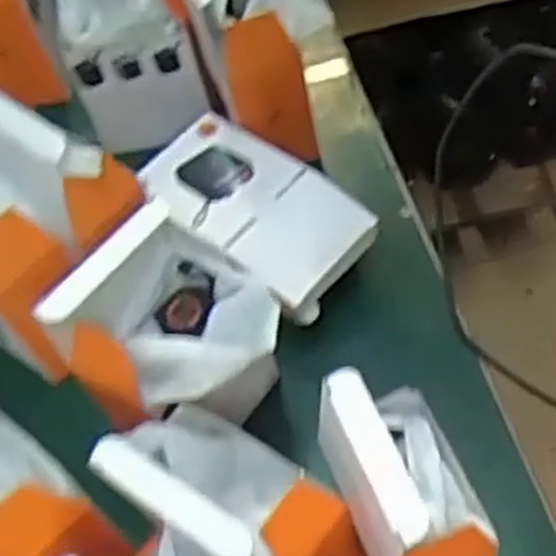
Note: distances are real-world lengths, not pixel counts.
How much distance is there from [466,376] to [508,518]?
111mm

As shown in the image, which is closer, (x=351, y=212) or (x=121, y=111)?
(x=351, y=212)

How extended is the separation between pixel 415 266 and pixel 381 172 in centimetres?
10.3

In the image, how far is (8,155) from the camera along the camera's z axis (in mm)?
576

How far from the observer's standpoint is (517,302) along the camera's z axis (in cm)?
153.5

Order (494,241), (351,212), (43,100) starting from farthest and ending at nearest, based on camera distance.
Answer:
(494,241) > (43,100) > (351,212)

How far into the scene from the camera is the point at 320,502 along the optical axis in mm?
435

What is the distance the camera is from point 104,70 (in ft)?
2.34

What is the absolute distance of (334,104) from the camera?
78.1cm

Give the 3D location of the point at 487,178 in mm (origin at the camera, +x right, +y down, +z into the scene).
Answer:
(365, -173, 1459)

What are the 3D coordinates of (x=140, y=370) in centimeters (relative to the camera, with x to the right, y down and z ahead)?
(-7.8, 5.5, 50.2)

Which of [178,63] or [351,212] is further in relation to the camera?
[178,63]

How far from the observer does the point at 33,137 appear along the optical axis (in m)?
0.56

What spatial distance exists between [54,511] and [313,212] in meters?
0.29

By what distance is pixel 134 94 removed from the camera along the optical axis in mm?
731

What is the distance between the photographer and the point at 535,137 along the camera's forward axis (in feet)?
4.71

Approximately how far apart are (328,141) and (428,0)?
67.5cm

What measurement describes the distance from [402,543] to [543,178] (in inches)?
49.03

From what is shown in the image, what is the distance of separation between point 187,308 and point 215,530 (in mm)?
186

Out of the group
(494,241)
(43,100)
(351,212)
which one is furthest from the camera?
(494,241)

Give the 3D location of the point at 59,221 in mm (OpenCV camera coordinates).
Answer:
(-136, -34, 572)

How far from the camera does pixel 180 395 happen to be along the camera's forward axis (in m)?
0.50

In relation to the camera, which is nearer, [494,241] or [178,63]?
[178,63]
